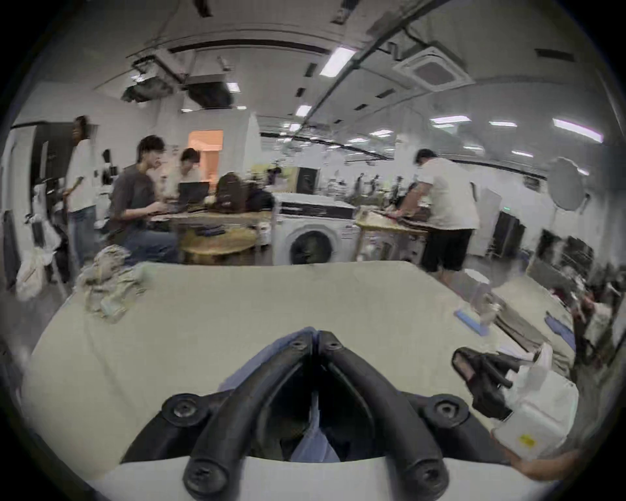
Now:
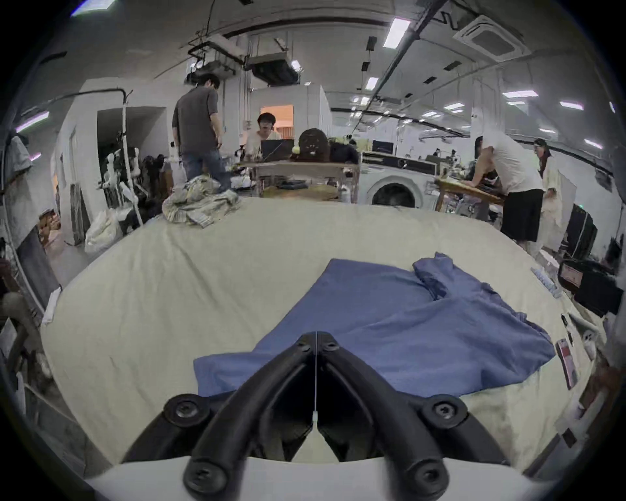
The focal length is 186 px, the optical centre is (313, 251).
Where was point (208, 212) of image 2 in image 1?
[118, 299]
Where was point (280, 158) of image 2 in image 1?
[194, 208]
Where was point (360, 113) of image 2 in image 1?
[288, 139]
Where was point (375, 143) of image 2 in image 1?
[300, 170]
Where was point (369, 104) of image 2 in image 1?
[299, 130]
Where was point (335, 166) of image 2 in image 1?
[250, 217]
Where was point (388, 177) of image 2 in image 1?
[305, 226]
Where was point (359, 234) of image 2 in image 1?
[268, 323]
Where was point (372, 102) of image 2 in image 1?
[302, 128]
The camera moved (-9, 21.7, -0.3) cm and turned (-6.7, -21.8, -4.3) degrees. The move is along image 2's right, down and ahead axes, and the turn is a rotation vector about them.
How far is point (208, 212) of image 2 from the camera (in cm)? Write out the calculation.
In image 1: (118, 299)
Lens distortion: too large to triangulate
Depth ≈ 65.3 cm
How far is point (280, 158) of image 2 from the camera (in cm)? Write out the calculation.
In image 1: (194, 208)
Lens distortion: too large to triangulate
Depth ≈ 133.2 cm
